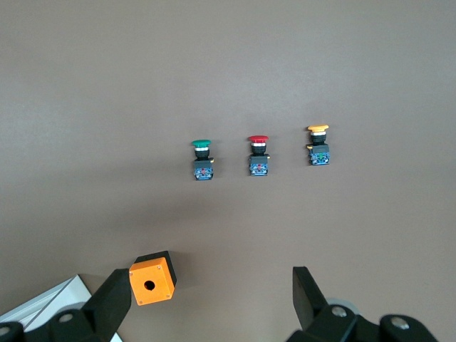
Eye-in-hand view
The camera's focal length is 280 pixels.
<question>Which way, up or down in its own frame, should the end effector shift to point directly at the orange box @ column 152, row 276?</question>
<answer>In the gripper frame, the vertical direction toward the orange box @ column 152, row 276 is down.</answer>
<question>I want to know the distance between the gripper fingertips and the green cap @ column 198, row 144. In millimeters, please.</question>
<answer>Right now, the green cap @ column 198, row 144 is 389 mm from the gripper tips.</answer>
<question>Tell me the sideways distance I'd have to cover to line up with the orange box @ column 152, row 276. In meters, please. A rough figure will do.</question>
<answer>Centering the tool tip on the orange box @ column 152, row 276 calls for a sideways translation of 0.14 m left.</answer>
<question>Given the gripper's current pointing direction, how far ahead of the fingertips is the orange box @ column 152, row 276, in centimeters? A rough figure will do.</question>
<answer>In the gripper's forward direction, the gap from the tips to the orange box @ column 152, row 276 measures 36 cm.</answer>
